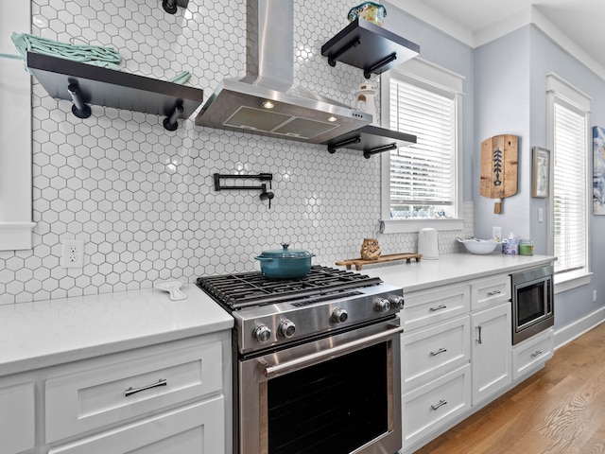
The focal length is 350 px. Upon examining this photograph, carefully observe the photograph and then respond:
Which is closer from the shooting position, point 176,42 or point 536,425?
point 176,42

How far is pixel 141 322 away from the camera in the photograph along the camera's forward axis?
3.71 feet

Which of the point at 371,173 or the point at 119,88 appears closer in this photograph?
the point at 119,88

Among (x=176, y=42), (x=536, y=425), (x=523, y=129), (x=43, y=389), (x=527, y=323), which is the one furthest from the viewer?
(x=523, y=129)

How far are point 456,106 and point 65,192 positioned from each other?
307 centimetres

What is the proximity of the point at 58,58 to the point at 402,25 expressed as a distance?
2401 mm

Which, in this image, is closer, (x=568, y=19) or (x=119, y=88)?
(x=119, y=88)

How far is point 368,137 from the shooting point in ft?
6.82

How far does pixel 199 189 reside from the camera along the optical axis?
178 centimetres

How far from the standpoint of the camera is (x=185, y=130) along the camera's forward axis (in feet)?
5.70

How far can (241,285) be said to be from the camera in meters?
1.55

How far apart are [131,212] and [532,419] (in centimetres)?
260

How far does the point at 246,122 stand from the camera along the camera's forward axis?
173 centimetres

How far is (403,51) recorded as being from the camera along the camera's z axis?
2.22 metres

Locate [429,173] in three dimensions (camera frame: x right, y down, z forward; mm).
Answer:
(1091, -458, 2980)

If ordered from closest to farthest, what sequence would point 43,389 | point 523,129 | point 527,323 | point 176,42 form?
point 43,389 → point 176,42 → point 527,323 → point 523,129

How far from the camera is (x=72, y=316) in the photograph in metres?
1.20

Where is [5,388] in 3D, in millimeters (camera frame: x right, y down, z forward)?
(-735, 398, 859)

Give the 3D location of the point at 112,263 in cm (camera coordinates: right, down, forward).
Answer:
(-86, 16, 156)

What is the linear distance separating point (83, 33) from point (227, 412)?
1.66 meters

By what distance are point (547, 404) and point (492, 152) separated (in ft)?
6.65

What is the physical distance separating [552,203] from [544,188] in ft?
0.88

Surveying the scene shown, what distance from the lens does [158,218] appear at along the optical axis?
65.7 inches
